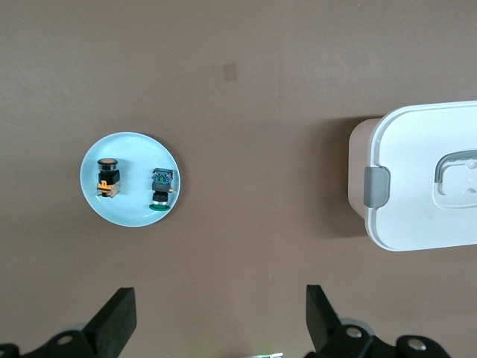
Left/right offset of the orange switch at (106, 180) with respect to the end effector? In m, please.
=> Left 0.232 metres.
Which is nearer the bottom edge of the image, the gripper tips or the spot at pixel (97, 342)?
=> The spot at pixel (97, 342).
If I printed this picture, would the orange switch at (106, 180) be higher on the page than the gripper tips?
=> Yes.
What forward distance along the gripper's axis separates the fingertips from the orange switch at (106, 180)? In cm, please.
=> 36.0 centimetres.
